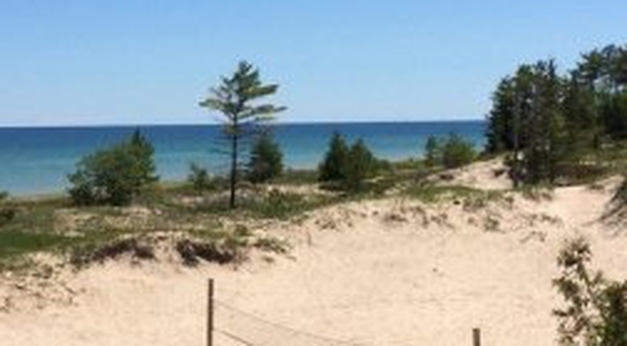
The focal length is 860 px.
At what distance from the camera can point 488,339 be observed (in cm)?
2465

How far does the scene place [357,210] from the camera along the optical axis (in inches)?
1331

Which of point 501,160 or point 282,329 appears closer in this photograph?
point 282,329

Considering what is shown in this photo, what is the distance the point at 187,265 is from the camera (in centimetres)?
2826

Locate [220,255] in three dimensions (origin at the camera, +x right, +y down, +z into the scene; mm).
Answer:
(-3209, 2809, 29158)

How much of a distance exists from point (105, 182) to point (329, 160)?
74.7 feet

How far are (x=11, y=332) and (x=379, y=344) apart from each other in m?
10.1

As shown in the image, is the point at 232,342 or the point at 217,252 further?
the point at 217,252

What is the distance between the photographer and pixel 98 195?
49341mm

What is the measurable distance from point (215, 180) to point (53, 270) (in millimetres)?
40564

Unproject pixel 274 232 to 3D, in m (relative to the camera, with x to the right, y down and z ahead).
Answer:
(-1.46, 2.21, 31.77)

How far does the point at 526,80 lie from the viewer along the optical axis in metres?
62.9

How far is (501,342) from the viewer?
24.5 metres

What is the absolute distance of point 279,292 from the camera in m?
27.8

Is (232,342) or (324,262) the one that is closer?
(232,342)

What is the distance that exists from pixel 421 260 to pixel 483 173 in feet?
102

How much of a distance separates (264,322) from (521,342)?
7187mm

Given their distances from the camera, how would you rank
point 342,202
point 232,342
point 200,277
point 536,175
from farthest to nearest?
point 536,175 > point 342,202 > point 200,277 > point 232,342

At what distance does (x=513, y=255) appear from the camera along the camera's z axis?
3204 cm

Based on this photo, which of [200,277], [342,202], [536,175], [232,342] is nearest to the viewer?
[232,342]

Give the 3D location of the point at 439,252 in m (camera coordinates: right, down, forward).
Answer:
(4.48, 2.90, 31.85)

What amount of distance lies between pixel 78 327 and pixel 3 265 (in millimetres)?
4049

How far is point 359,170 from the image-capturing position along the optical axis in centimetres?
6089
